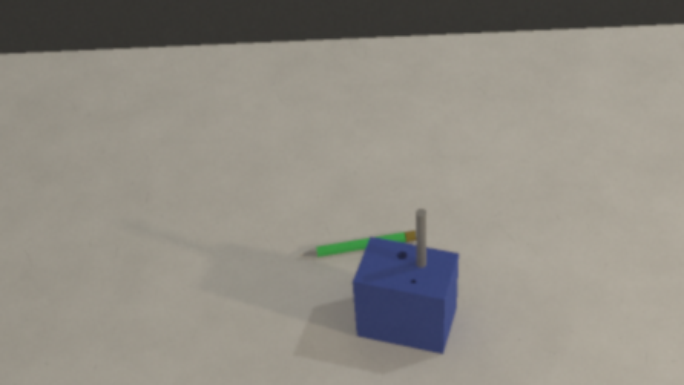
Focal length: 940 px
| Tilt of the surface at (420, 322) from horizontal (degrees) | 90 |
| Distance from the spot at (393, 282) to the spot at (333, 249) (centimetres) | 12 |
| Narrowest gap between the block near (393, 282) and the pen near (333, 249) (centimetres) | 5 |
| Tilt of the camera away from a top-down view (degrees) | 46 |
